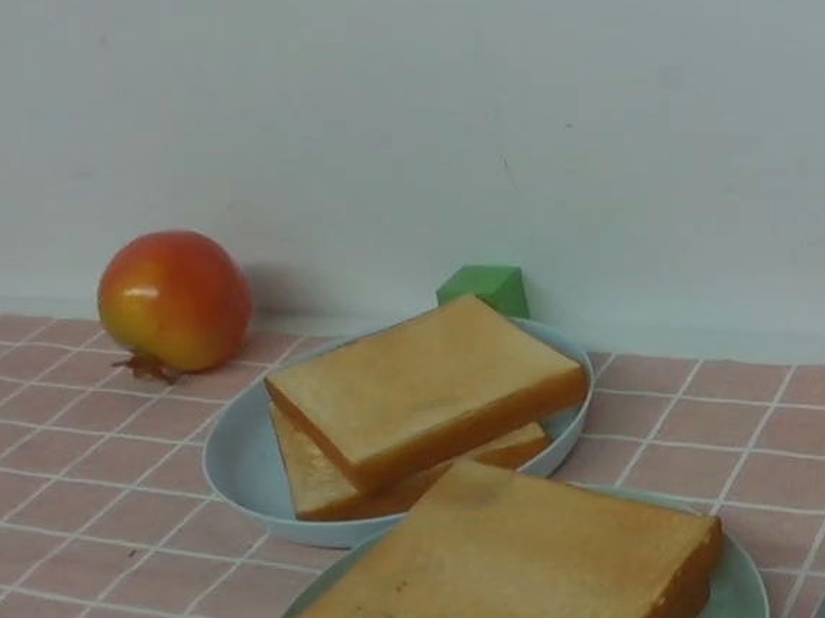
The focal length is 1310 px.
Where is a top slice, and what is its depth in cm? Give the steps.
Location: (421, 390)
Endpoints: (309, 438), (543, 344)
Size in pixels = √((543 − 309)² + (438 − 344)²) = 252 px
Actual size ≈ 11.5 cm
Depth = focal length × actual size / size in pixels = 1310 × 11.5 / 252 = 59.8 cm
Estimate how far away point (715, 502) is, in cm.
54.6
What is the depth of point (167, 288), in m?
0.693
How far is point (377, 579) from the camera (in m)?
0.458
